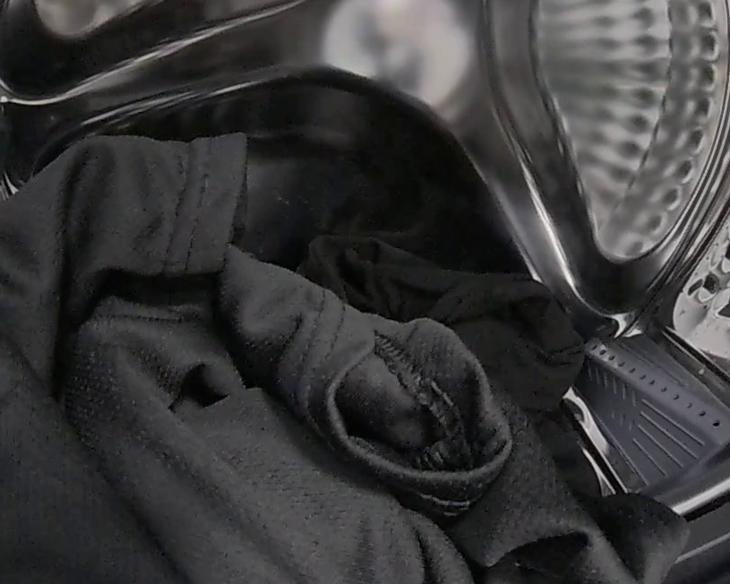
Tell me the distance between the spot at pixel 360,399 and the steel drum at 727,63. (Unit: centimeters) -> roughly 36.5 cm
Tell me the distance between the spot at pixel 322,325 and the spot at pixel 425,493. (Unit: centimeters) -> roughly 4.6 cm
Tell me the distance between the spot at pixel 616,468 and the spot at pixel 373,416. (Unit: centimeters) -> roughly 20.1 cm
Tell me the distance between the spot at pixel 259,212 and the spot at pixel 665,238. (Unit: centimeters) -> roughly 28.7 cm
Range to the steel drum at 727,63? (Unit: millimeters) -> roughly 271 mm
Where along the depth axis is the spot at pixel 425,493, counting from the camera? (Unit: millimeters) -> roughly 92 mm
